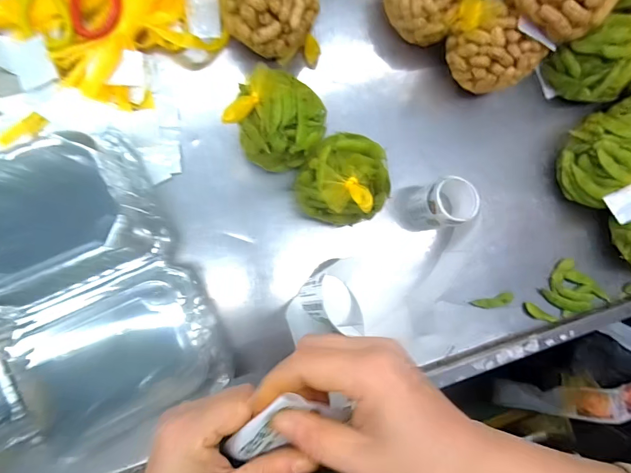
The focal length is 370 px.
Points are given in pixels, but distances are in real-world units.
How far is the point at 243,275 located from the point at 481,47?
1.303ft

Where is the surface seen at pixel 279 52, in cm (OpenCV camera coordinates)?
(-4.4, -22.2, 44.4)

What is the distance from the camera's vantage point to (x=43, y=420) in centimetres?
37.0

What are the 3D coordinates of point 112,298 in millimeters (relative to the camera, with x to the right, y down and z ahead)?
(-197, 60, 356)

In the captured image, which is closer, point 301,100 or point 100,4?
point 301,100

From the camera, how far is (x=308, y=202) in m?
0.429

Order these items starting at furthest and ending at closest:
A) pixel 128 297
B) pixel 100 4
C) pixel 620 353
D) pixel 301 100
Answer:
pixel 620 353
pixel 100 4
pixel 301 100
pixel 128 297

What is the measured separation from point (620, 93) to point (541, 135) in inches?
4.19

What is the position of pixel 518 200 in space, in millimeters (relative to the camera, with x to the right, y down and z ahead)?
(284, -51, 514)

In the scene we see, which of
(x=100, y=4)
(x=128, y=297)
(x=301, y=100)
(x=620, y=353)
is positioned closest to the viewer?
(x=128, y=297)

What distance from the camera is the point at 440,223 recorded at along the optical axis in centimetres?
44.7

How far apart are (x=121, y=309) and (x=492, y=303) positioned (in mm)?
448

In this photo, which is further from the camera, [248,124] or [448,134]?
[448,134]

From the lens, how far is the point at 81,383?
352mm

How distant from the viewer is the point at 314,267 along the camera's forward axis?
1.566 feet

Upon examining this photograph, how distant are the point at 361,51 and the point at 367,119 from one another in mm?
94

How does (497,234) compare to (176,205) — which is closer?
(176,205)

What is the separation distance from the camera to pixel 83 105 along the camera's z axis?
0.422 meters

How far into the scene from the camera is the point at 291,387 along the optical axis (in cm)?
19.7

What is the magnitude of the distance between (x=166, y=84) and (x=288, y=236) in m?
0.244

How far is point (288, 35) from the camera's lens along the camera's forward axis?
1.407 ft

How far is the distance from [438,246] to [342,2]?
1.130ft

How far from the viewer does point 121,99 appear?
0.431 m
